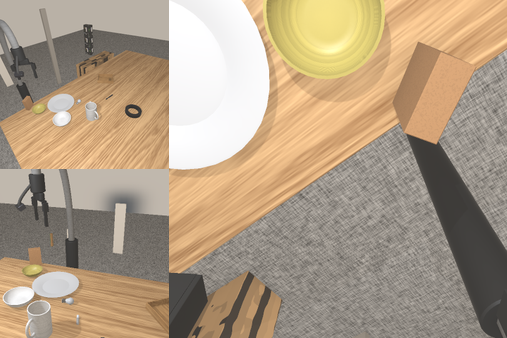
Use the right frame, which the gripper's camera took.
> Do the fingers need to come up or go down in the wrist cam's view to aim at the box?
up
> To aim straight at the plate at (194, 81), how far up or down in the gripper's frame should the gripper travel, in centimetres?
up 3.3 centimetres
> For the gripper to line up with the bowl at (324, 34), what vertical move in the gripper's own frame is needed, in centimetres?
up 7.8 centimetres
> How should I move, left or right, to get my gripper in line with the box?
right
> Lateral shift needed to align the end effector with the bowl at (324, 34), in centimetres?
left 3.5 centimetres
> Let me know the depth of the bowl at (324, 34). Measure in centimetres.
30.7 centimetres
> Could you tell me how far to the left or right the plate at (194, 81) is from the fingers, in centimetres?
left 17.2 centimetres
